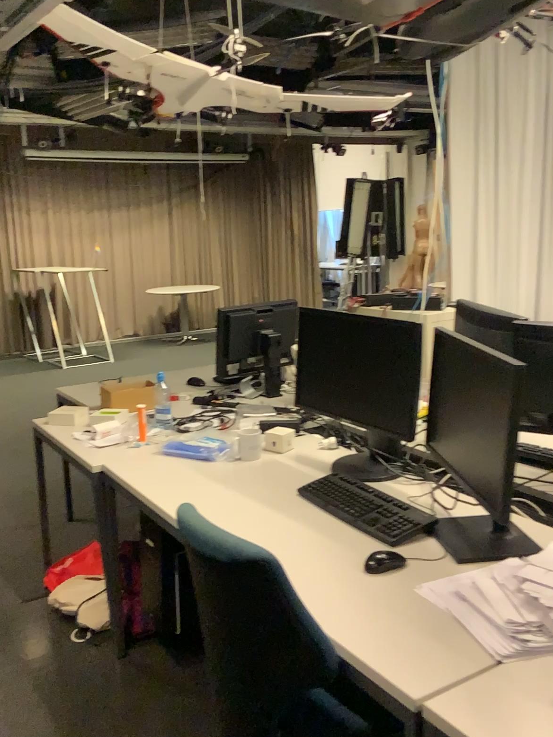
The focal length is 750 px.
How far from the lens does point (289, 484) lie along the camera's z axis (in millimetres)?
2401

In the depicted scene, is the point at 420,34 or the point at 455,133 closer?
the point at 420,34

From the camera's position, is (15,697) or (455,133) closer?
(15,697)

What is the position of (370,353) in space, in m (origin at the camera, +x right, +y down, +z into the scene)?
(0.30, -0.05, 2.39)

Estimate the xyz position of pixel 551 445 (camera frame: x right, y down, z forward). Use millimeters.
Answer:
(830, 232, 2317)

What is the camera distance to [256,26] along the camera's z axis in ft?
12.3

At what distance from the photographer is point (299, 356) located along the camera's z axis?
2.67 meters

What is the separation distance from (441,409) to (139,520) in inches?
44.1

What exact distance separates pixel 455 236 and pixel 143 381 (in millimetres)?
2304

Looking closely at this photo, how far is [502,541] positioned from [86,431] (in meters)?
1.75

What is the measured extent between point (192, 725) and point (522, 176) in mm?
3745

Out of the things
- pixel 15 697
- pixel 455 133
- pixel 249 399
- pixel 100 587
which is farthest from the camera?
pixel 455 133

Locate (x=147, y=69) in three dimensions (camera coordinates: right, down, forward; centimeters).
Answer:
(-50, -115, 284)

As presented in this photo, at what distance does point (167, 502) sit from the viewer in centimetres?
235

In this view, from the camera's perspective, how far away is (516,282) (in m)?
4.81

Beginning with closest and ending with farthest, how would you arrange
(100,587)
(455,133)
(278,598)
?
(278,598)
(100,587)
(455,133)

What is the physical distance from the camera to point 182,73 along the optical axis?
2.85 m

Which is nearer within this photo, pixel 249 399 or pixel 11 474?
pixel 249 399

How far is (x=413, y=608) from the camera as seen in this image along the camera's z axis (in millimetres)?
1629

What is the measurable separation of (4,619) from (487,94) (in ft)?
12.7

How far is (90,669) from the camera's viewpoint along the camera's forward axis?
8.88 feet

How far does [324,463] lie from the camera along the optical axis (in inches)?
101

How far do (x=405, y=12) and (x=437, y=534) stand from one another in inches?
49.1
